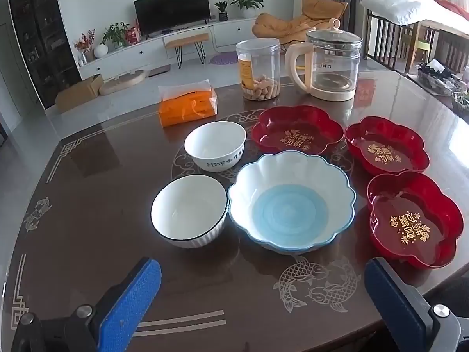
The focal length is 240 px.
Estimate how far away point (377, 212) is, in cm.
35.2
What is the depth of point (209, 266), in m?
0.321
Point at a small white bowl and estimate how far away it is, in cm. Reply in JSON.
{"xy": [189, 211], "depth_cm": 35.1}
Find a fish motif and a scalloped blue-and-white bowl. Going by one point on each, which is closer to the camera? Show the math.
Fish motif: pixel (304, 271), depth ≈ 30.9 cm
Scalloped blue-and-white bowl: pixel (291, 200), depth ≈ 37.7 cm
Comparison: 30.9 < 37.7
Answer: fish motif
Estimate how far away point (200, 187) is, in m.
0.356
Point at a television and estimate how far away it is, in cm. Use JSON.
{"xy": [167, 9], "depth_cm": 206.9}
